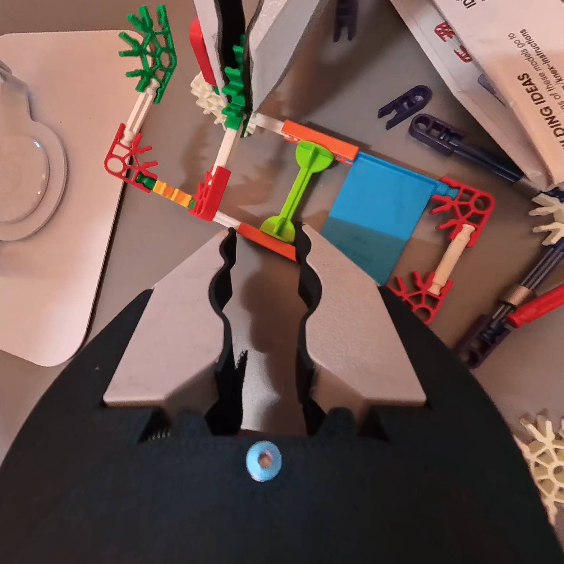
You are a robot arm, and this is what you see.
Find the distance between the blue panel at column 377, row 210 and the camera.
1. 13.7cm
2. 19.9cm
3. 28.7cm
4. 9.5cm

1

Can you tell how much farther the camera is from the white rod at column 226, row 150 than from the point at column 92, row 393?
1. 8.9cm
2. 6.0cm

2

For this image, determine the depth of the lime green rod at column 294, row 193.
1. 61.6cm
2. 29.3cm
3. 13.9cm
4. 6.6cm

3

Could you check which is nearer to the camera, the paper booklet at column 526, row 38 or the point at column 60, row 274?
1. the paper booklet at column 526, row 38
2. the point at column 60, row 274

1

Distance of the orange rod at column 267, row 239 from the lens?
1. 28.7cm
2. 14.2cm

2

